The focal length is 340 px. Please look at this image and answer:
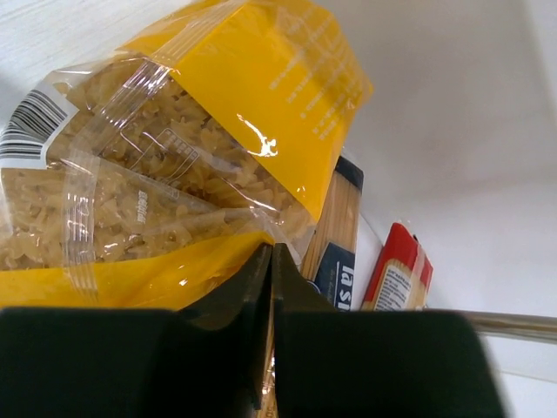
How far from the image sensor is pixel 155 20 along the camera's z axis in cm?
23.5

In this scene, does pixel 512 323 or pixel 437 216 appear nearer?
pixel 512 323

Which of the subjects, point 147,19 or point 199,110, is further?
point 147,19

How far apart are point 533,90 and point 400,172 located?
15.8cm

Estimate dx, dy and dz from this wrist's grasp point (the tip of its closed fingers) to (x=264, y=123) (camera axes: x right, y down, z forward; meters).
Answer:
(-0.004, -0.057, 0.005)

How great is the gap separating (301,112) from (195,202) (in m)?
0.067

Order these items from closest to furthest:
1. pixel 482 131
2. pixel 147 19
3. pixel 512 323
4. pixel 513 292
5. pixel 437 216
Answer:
pixel 147 19 < pixel 512 323 < pixel 482 131 < pixel 437 216 < pixel 513 292

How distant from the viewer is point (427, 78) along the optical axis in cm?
34.0

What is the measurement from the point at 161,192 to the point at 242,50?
7.2 centimetres

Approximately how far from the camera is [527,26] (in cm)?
27.9

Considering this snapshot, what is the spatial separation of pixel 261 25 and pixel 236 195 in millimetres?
79

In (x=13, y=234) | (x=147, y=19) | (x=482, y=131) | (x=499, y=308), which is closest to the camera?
(x=13, y=234)

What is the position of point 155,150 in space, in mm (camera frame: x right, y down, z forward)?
(-55, -24, 142)

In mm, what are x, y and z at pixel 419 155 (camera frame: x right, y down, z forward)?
(160, -62, 411)

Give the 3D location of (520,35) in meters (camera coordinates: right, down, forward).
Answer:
(0.198, -0.144, 0.284)

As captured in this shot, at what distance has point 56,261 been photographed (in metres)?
0.122

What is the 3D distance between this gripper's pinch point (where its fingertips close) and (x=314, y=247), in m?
0.119

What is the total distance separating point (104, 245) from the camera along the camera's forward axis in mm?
126

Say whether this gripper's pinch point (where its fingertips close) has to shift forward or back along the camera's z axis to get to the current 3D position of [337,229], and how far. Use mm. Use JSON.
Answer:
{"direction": "forward", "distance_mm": 137}

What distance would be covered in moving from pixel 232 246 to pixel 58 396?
0.359ft

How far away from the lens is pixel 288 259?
118 mm

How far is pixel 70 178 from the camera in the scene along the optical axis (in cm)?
12.7

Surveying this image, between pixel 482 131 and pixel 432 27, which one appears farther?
pixel 482 131

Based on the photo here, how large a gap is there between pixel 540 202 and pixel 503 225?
0.054 metres

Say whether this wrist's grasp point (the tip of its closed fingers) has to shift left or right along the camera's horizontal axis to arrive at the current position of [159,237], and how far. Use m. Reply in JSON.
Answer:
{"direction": "left", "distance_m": 0.044}

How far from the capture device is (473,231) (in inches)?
18.20

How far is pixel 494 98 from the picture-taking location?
0.329m
